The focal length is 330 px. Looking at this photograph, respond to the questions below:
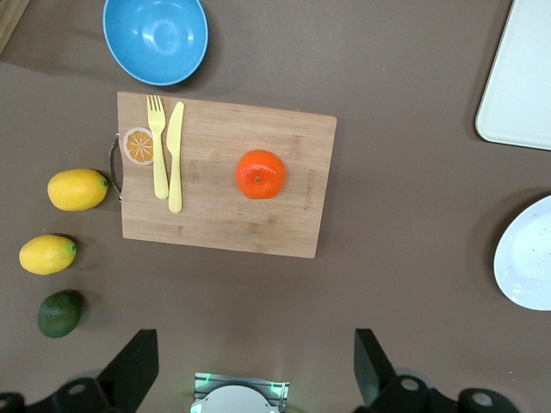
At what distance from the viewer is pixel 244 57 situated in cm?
49.0

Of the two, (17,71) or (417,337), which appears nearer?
(17,71)

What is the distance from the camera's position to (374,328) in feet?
2.088

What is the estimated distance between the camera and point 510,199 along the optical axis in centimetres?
55.5

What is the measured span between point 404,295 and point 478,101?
34.9cm

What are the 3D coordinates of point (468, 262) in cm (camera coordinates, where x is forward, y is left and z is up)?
(59.3, -34.1, -9.4)

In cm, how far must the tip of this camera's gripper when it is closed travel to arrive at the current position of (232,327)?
50.6

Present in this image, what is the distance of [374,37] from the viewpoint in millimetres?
480

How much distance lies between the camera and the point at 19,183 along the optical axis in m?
0.550

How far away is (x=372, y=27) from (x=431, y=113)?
0.156 metres

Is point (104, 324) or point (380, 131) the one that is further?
point (104, 324)

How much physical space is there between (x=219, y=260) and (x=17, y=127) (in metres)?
0.384

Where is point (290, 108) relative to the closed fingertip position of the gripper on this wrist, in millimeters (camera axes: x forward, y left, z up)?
(348, -29, 218)

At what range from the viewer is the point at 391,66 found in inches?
19.38

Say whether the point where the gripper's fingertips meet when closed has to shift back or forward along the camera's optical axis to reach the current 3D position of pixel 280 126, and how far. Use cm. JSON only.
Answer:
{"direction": "forward", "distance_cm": 34.6}

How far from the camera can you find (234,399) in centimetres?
65.7

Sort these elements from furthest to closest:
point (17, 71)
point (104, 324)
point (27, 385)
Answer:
point (27, 385)
point (104, 324)
point (17, 71)

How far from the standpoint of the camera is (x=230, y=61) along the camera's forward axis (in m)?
0.492

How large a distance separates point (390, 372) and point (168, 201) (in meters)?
0.492

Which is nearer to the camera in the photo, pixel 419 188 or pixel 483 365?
pixel 419 188

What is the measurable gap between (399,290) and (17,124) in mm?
698

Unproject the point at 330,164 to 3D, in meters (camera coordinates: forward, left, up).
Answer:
(0.528, -0.082, 0.072)

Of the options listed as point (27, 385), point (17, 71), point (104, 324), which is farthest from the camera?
point (27, 385)

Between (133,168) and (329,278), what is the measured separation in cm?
38.3

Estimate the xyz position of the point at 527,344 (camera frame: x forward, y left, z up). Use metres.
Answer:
(0.648, -0.488, -0.263)

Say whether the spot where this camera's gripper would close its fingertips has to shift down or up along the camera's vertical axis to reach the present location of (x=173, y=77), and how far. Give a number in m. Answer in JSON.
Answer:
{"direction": "up", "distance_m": 0.248}

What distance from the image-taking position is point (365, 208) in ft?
1.842
